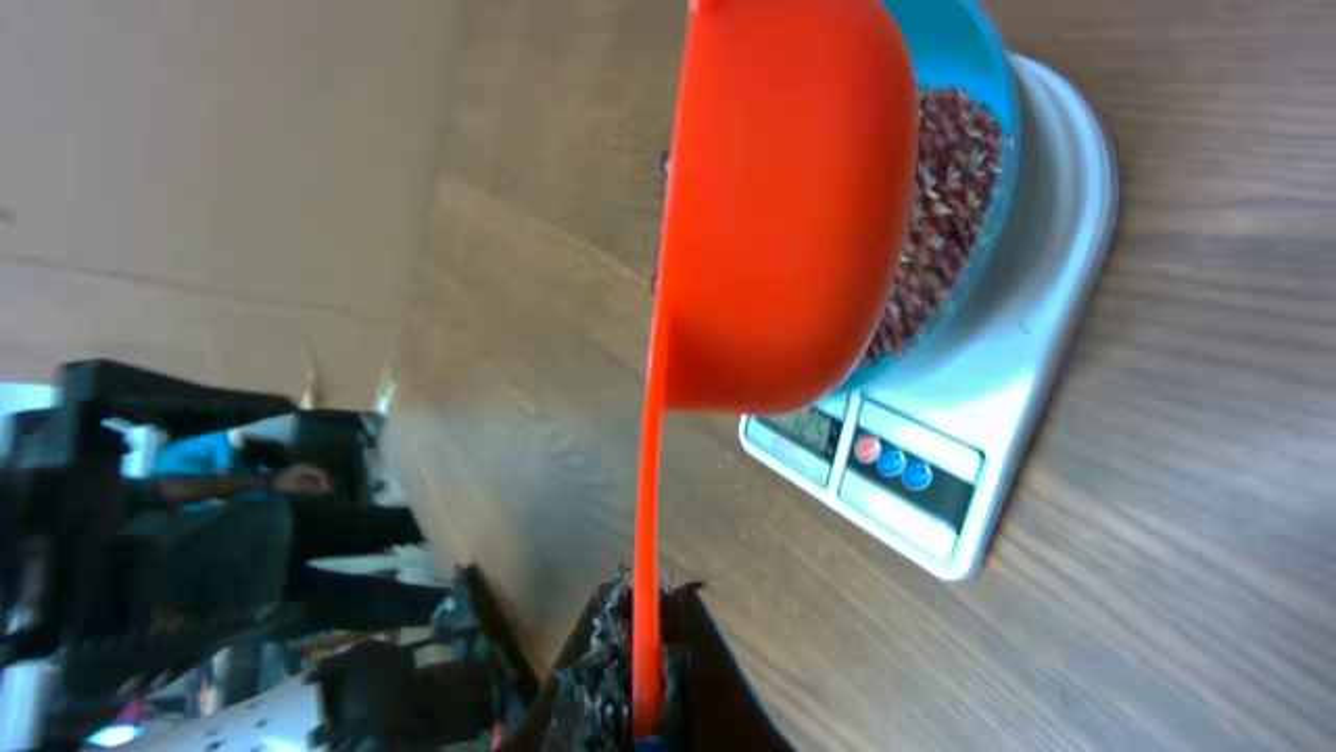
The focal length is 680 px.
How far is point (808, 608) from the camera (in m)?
0.369
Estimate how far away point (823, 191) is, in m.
0.093
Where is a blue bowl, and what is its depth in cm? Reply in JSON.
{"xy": [957, 51], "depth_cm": 25.9}
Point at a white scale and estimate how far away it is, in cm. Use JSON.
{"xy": [902, 450], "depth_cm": 31.0}
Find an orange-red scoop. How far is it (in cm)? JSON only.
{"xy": [790, 180], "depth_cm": 9.3}
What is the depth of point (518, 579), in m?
0.639
